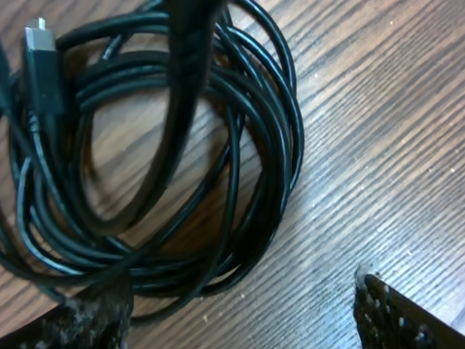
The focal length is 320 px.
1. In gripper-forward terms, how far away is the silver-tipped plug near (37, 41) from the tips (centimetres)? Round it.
5
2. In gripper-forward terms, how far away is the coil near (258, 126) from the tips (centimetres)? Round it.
5
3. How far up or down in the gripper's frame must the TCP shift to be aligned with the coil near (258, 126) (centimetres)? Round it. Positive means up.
3
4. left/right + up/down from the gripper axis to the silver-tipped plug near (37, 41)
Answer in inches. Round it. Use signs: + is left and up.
3, 3
